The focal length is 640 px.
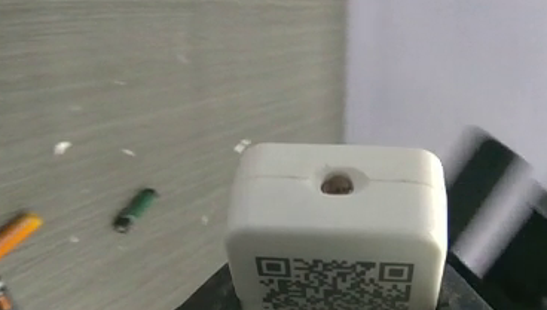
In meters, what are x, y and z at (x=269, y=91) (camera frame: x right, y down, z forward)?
(-0.002, -0.066, 0.678)

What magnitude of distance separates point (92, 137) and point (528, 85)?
22.61 inches

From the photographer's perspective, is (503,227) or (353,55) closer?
(503,227)

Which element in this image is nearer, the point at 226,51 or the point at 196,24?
the point at 196,24

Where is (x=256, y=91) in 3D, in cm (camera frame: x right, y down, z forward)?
(-1.5, -6.3, 65.1)

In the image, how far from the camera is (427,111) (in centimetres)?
86.0

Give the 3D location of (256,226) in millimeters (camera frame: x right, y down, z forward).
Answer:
(-2, 11, 98)

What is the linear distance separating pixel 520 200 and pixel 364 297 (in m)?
0.168

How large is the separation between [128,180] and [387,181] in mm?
403

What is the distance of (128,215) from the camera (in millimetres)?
478

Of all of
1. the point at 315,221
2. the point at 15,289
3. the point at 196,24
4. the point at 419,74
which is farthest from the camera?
the point at 419,74

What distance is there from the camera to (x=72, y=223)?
437mm

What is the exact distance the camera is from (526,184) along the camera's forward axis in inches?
9.94

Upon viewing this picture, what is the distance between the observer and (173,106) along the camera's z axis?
0.526m

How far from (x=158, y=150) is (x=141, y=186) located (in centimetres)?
3.3

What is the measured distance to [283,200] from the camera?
10.0cm

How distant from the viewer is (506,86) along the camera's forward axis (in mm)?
810

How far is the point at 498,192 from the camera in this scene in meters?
0.245

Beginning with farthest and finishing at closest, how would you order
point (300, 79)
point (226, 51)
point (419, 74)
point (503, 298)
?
point (419, 74) > point (300, 79) > point (226, 51) > point (503, 298)

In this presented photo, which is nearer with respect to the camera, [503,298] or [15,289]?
[503,298]

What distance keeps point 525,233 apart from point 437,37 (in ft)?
2.049

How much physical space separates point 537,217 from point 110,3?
1.055ft

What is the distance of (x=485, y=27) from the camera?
31.78 inches
